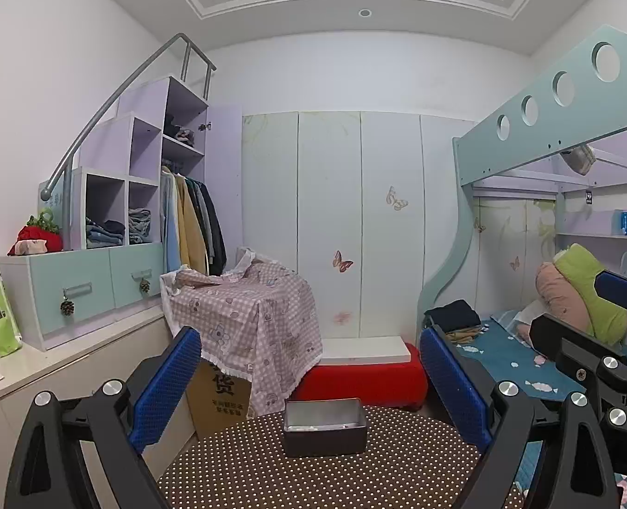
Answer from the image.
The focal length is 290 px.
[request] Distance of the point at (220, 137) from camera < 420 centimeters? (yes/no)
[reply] Yes
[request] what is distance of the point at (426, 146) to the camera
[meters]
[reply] Depth: 1.660 meters.
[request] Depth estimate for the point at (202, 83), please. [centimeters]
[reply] About 175.7 centimeters.
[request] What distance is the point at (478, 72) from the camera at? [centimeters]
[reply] About 159.1 centimeters.
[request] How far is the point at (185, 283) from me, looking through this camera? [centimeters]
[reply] I'd say 120.6 centimeters.
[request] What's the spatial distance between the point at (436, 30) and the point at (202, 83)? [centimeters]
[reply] 185.3 centimeters
